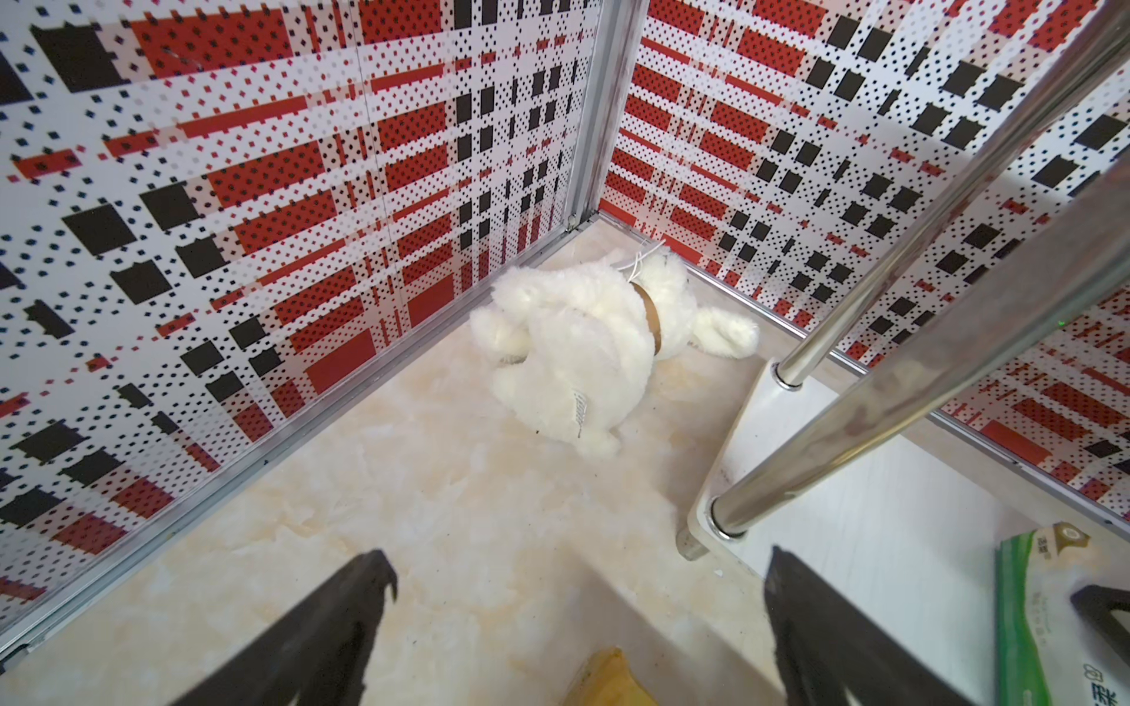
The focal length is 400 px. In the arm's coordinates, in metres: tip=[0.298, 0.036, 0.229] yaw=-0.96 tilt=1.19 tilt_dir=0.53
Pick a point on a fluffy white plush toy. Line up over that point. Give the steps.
Fluffy white plush toy: pixel (578, 329)
Where the gripper would land: (500, 661)
Error right in the picture ≈ 0.028 m
Error up in the picture ≈ 0.177 m
Picture right, in the arm's axes = (cos(yaw), sin(yaw)) = (cos(-0.96), sin(-0.96)) = (0.574, -0.819)
Picture up, in the arm's axes = (-sin(yaw), cos(yaw)) = (0.819, 0.574)
Move = error right × picture right + error up × picture up = 0.028 × (0.574, -0.819) + 0.177 × (0.819, 0.574) = (0.161, 0.079) m
Target = tip + move = (0.298, 0.036) + (0.161, 0.079) = (0.459, 0.115) m
Distance to move = √(0.161² + 0.079²) = 0.179 m
Already lined up (within 0.02 m)? 0.179 ≥ 0.02, so no
